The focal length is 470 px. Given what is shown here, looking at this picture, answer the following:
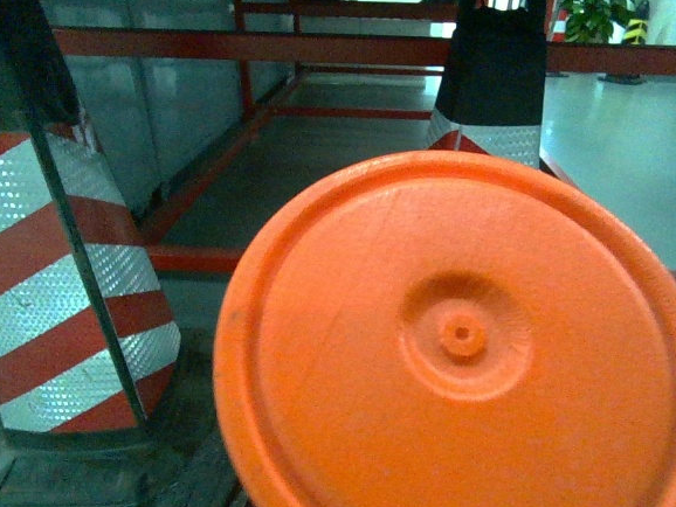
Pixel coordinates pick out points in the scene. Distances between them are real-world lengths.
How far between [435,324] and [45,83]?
0.577 metres

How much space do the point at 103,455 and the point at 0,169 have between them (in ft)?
1.317

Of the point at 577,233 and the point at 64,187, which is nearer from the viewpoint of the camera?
the point at 577,233

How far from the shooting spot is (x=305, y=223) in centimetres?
6.7

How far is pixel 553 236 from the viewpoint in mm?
64

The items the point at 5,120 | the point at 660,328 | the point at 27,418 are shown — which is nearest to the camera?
the point at 660,328

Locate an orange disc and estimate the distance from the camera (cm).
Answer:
(464,351), 6.7 cm

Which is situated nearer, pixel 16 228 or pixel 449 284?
pixel 449 284

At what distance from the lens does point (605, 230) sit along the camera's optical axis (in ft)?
0.205

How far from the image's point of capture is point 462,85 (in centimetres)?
50.8

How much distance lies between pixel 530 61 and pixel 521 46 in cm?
1.9

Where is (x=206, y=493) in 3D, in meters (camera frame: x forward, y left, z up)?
(0.071, 0.020, -0.036)

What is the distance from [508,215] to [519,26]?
0.514 metres

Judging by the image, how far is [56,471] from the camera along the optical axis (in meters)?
0.643

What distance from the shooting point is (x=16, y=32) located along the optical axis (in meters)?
0.480

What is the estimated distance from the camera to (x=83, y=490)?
2.047 ft

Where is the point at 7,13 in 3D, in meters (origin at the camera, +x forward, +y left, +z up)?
(0.472, 0.316, 0.230)

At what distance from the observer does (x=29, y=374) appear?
609 millimetres
